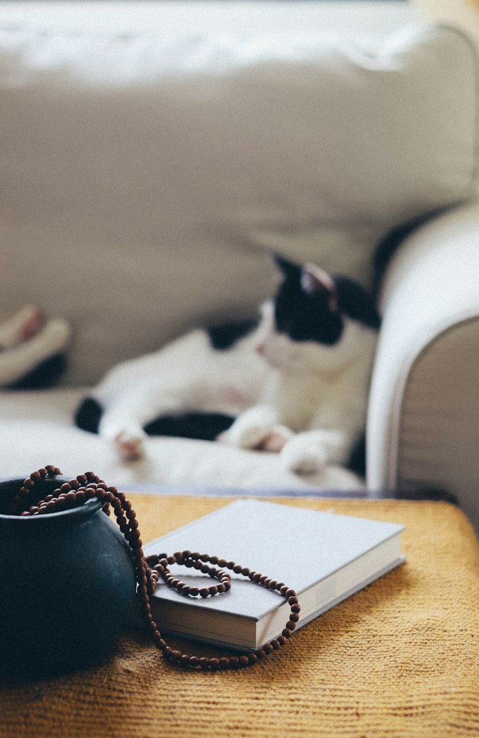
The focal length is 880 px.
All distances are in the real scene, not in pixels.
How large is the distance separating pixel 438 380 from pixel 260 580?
36cm

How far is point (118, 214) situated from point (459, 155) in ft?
1.77

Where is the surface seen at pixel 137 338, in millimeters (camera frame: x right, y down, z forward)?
(-156, -47, 1363)

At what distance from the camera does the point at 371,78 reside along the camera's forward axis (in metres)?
1.35

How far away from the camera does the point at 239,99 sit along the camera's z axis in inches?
52.9

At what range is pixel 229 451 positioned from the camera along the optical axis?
104 centimetres

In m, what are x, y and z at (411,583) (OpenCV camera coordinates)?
(0.13, 0.16, 0.67)

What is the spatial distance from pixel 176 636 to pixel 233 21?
1.58 m

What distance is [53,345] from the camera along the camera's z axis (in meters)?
1.35

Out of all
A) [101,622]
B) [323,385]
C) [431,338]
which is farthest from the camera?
[323,385]

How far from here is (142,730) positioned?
18.9 inches

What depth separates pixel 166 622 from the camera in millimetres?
568

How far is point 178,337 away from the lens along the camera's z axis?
4.47 ft

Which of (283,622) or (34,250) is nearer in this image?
(283,622)

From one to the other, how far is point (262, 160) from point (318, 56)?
0.20 m

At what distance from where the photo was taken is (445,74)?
1357 mm

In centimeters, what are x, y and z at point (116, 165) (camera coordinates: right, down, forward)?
(-19, -31, 135)

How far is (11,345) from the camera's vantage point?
1.35 meters

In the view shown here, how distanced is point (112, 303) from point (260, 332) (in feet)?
0.80

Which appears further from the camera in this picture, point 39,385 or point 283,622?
point 39,385

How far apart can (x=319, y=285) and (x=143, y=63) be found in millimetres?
487

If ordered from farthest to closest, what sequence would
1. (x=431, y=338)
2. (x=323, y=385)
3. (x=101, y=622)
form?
(x=323, y=385) → (x=431, y=338) → (x=101, y=622)
